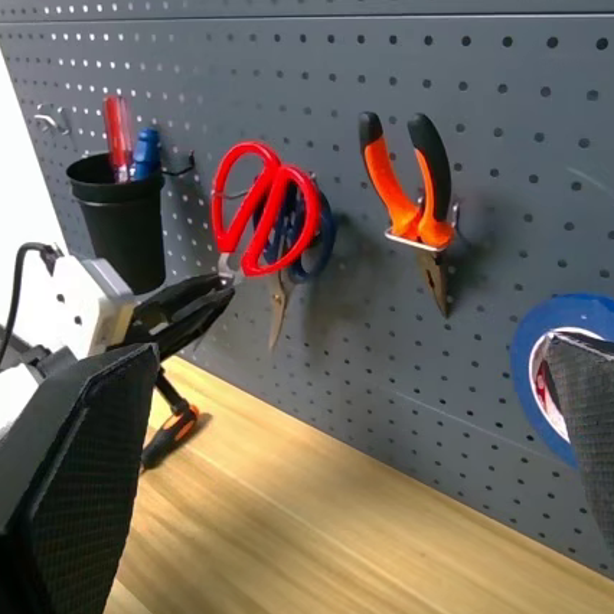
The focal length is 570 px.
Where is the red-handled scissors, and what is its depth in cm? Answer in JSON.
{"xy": [267, 196], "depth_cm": 40.2}
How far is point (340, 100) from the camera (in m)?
0.397
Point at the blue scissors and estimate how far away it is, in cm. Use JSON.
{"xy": [291, 215], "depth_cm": 42.5}
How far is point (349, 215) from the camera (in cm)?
43.8
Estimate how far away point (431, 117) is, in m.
0.358
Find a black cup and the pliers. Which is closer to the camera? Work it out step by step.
Black cup: pixel (134, 257), depth ≈ 51.8 cm
Pliers: pixel (420, 228), depth ≈ 34.0 cm
Compare the depths: 34.0 < 51.8
Answer: pliers
